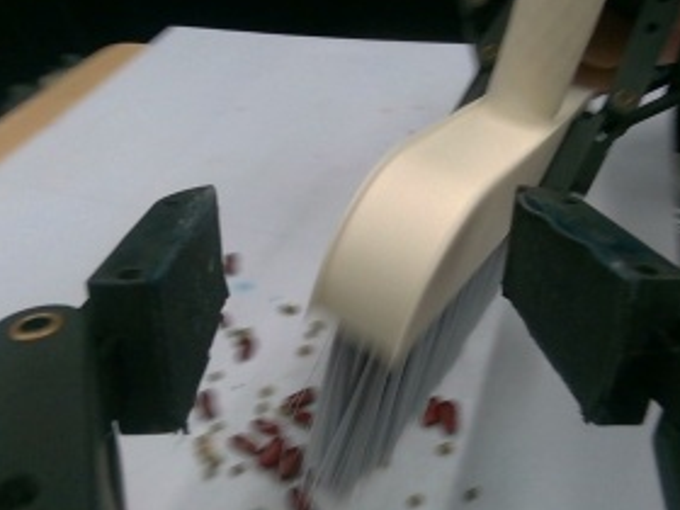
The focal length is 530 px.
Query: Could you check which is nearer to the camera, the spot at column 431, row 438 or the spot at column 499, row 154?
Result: spot at column 499, row 154
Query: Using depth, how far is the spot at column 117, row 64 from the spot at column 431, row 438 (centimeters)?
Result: 54.0
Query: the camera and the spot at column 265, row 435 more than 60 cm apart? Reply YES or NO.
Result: NO
